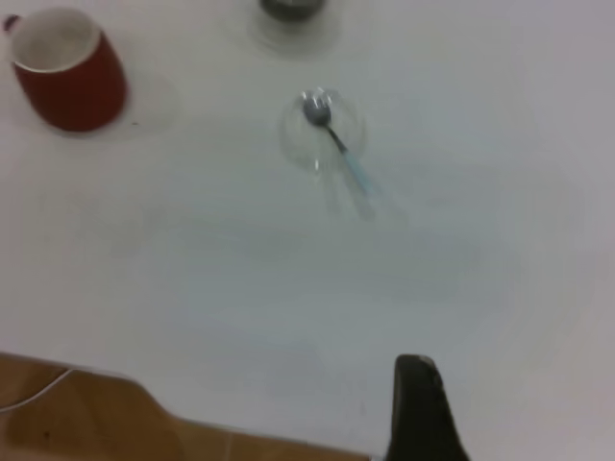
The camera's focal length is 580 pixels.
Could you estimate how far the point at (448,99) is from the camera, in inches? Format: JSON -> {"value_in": 23.9}
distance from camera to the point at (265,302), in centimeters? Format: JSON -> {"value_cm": 51.4}
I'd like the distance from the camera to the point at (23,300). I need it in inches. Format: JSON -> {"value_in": 20.1}
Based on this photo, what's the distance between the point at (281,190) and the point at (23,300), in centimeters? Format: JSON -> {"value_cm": 24.7}
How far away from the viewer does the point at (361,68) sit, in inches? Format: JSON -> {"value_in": 24.4}
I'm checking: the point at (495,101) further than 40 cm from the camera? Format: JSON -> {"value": true}
